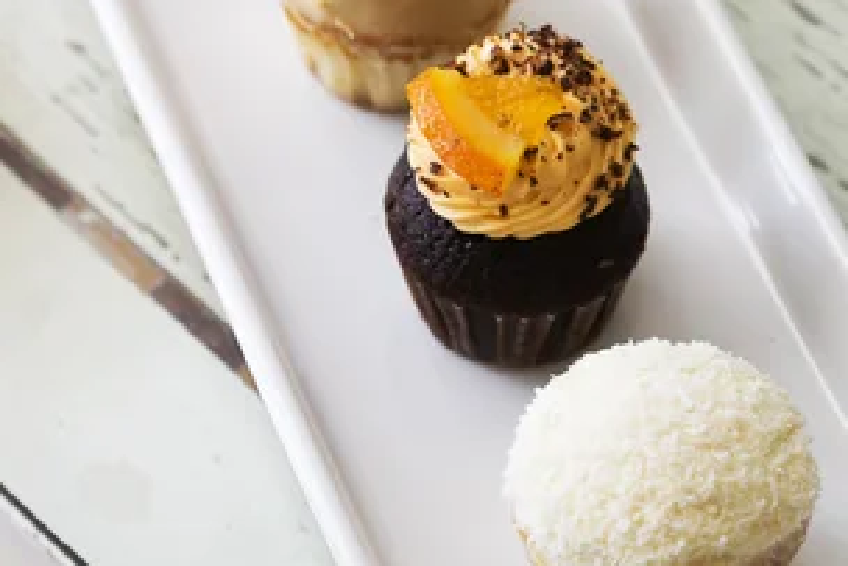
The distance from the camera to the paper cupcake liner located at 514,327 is 26 inches.
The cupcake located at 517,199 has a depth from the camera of 25 inches.
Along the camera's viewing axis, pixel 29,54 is 29 inches out.
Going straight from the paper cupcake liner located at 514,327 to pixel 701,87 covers 3 inches.
